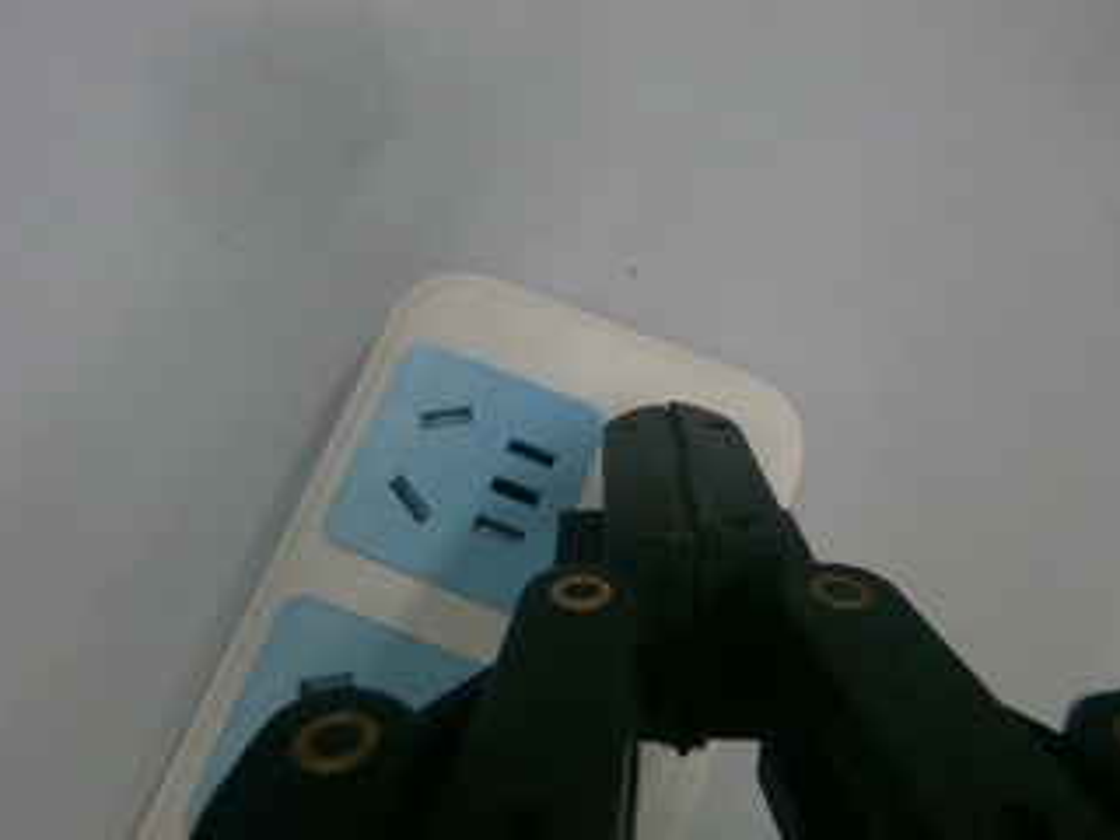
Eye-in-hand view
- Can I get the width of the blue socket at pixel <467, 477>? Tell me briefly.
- The true width of the blue socket at pixel <467, 477> is 1.2 in.
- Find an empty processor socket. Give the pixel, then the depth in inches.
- I can't spot any empty processor socket.
